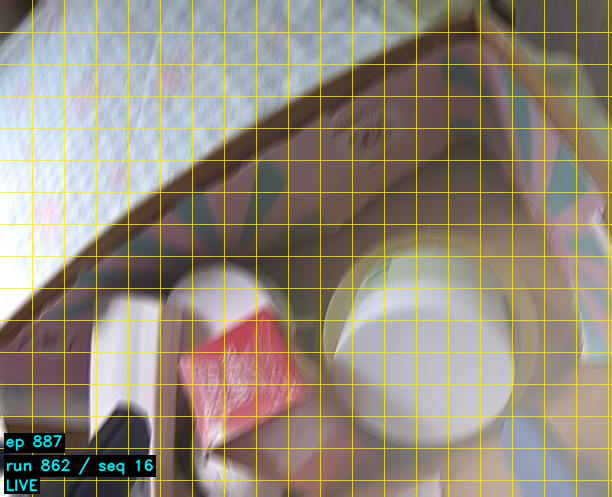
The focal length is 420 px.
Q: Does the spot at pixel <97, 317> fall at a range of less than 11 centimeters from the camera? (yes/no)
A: no
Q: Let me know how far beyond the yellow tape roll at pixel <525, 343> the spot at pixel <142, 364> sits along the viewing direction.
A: The spot at pixel <142, 364> is farther by 2.9 centimeters.
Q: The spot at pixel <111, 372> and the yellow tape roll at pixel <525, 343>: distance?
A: Just about 19.5 centimeters.
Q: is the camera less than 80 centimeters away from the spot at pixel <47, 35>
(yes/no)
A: yes
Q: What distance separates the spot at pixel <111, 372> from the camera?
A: The spot at pixel <111, 372> sits about 19.0 centimeters away.
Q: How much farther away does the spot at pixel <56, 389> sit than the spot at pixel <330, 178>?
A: My estimate is 4.1 centimeters.
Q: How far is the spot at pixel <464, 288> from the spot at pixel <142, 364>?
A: Somewhere around 14.7 centimeters.
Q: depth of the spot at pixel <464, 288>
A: Estimated at 14.2 centimeters.
